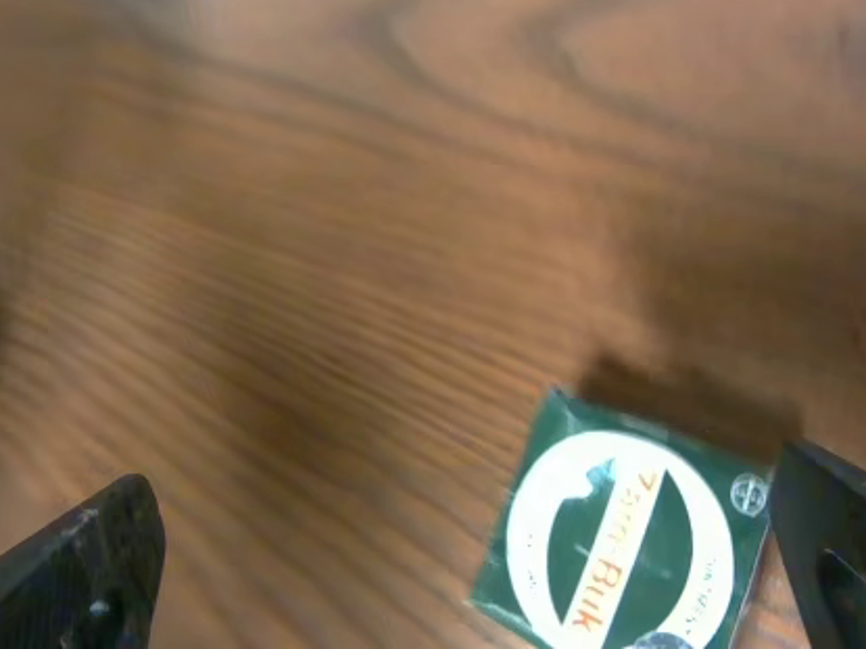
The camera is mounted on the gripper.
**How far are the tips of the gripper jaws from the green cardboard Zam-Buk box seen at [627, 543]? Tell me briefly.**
My estimate: 8.9 cm.

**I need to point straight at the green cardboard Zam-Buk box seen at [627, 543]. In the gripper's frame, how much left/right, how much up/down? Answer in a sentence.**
It's 4.5 cm right and 5.8 cm down.

